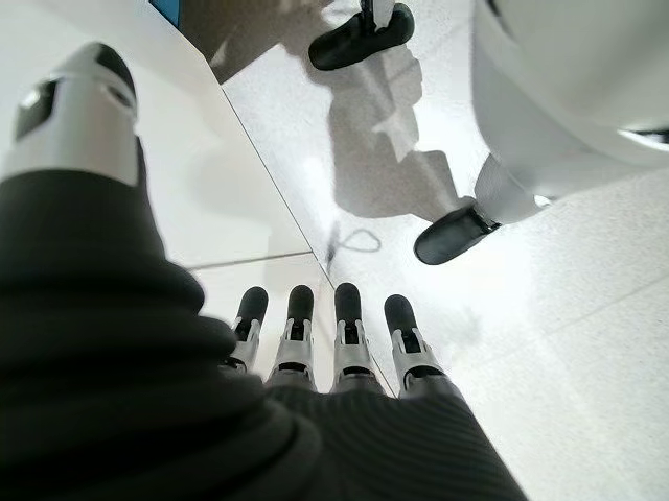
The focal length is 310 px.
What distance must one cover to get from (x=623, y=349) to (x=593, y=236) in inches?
6.29

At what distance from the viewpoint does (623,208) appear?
0.41 metres

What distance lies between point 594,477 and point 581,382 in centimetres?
13.3

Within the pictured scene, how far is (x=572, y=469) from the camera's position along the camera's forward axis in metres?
0.42

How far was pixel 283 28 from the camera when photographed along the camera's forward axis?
515 mm

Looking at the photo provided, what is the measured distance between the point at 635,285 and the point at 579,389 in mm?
161

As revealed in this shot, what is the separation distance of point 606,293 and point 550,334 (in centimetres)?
9.0

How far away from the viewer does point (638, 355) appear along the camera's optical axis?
15.89 inches

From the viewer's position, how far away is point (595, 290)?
419 mm

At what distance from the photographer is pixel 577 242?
42.3cm

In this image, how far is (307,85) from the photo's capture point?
51.6cm

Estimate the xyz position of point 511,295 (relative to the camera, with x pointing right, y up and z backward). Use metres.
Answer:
(0.302, -0.063, -0.453)

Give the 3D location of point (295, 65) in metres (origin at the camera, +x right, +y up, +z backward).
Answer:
(-0.020, 0.318, -0.519)

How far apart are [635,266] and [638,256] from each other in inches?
0.57

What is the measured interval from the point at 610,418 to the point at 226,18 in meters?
0.86

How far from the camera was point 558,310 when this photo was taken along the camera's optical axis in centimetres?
43.5

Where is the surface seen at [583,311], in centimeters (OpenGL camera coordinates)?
(38.7, -8.2, -42.5)

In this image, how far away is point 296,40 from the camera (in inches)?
20.24
